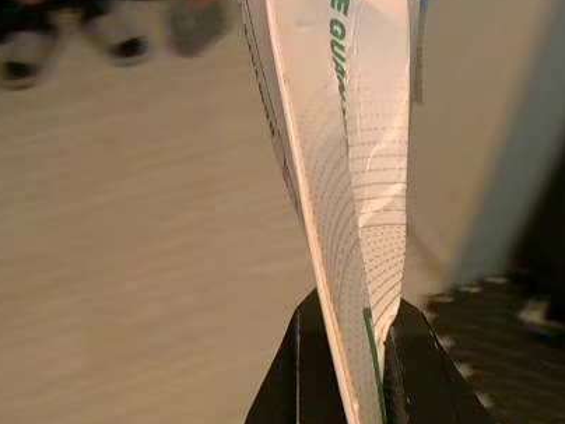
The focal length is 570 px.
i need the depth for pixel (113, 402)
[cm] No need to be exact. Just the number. 88
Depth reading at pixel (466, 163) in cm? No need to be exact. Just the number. 82
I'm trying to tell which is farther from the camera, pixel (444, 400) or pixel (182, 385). pixel (182, 385)
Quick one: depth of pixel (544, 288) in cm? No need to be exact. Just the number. 89
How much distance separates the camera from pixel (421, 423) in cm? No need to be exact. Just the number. 7
